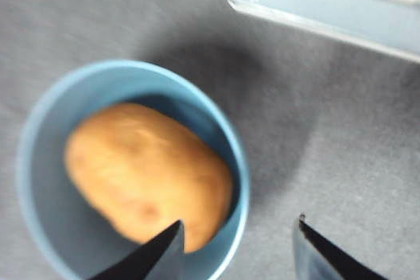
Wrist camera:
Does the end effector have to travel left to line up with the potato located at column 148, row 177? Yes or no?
Yes.
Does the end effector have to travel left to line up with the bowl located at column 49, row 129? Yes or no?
Yes.
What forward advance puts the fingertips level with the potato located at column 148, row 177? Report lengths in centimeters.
Approx. 3.8 centimeters.
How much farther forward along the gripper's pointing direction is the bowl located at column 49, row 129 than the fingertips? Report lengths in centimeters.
Approx. 6.2 centimeters.
